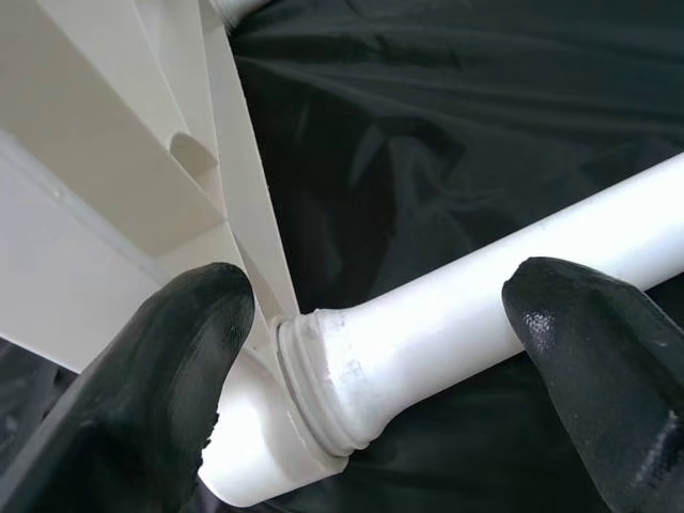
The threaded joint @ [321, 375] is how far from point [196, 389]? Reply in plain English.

Close to 2.4 inches.

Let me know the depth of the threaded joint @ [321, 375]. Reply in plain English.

Looks like 5.0 inches.

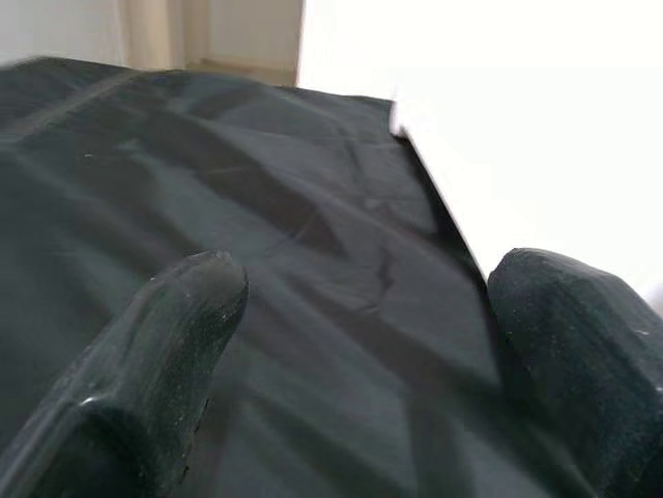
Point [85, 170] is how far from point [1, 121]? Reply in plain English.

Close to 4.3 inches.

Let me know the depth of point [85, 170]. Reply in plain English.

Looks like 10.8 inches.

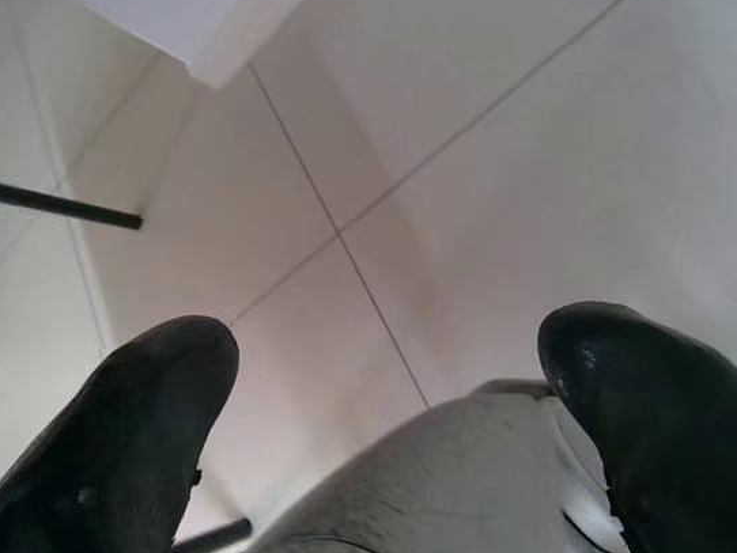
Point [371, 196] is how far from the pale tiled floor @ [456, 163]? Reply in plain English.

Close to 4.6 inches.

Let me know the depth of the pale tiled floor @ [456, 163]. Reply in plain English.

Looks like 24.7 inches.

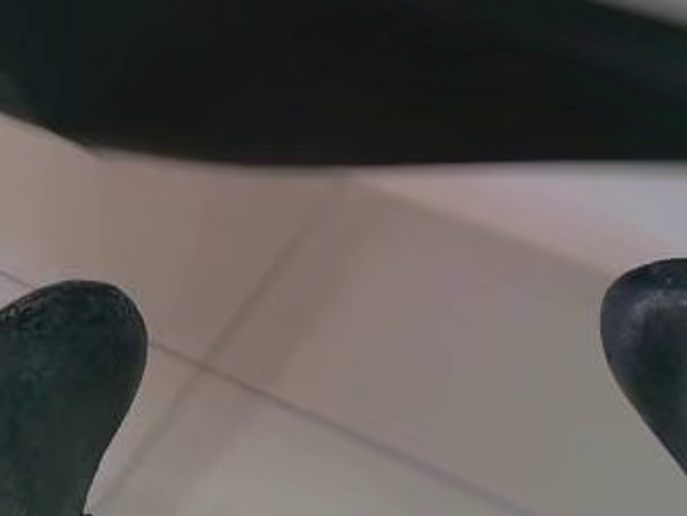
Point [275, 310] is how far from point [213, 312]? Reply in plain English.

Close to 2.5 inches.

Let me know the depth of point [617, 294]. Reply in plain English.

Looks like 4.0 inches.

